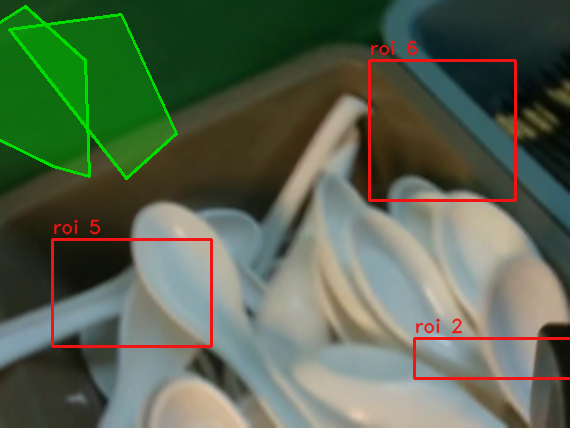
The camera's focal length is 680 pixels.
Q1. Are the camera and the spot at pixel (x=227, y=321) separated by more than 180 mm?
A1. yes

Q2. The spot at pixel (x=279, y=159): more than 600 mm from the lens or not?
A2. no

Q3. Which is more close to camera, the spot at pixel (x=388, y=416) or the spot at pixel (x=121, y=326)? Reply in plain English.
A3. The spot at pixel (x=388, y=416) is nearer.

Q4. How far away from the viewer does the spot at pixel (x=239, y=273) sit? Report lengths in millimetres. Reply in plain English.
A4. 279 mm or so.

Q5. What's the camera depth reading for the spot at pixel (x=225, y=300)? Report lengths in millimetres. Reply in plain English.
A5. Estimated at 273 mm.

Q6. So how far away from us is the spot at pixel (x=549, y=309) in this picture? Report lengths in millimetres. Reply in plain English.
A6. I'd say 243 mm.

